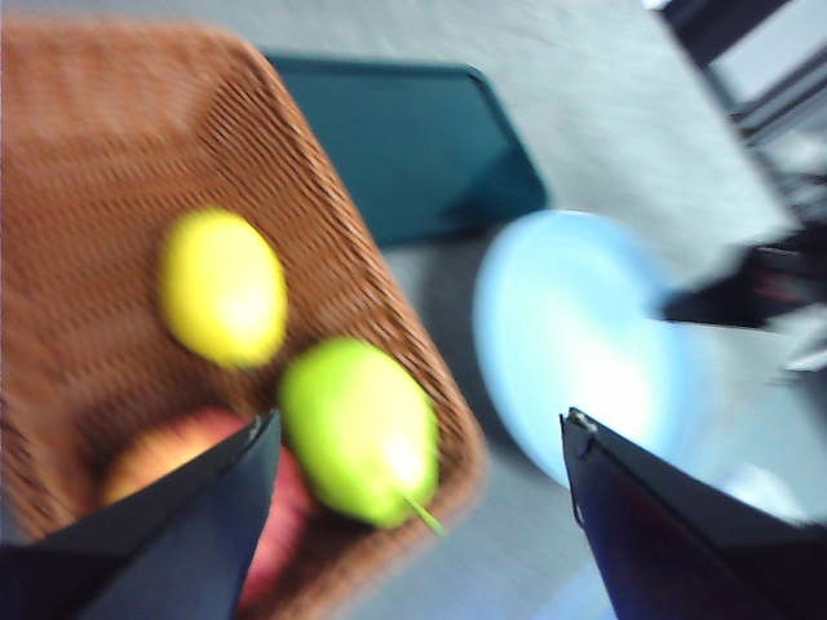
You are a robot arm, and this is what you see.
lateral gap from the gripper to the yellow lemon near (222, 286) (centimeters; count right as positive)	-9.5
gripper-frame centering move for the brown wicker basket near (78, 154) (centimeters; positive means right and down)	[-18.6, -3.9]
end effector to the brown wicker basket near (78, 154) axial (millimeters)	213
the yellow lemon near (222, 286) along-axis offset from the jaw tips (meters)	0.150
